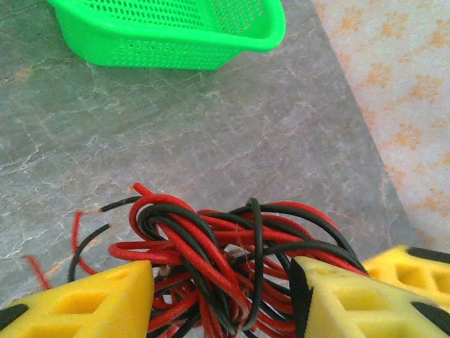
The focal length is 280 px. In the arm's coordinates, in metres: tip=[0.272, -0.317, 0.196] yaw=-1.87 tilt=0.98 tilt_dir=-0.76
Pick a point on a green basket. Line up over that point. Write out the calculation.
Green basket: at (186, 34)
Going straight down, the gripper lands at: (225, 272)
Error right in the image ≈ 0.015 m (measured parallel to the ground, though from here the point appears left of the landing spot)
Error up in the image ≈ 0.195 m
Image right, in the arm's axes = (cos(yaw), sin(yaw)) = (cos(-1.87), sin(-1.87)) = (-0.295, -0.956)
Image up, in the arm's axes = (-sin(yaw), cos(yaw)) = (0.956, -0.295)
Move = error right × image right + error up × image up = 0.015 × (-0.295, -0.956) + 0.195 × (0.956, -0.295) = (0.182, -0.072) m
Target = tip + move = (0.272, -0.317) + (0.182, -0.072) = (0.454, -0.389) m
Length of the move = √(0.182² + (-0.072)²) = 0.196 m
Lined up already (within 0.02 m)? 0.196 ≥ 0.02, so no
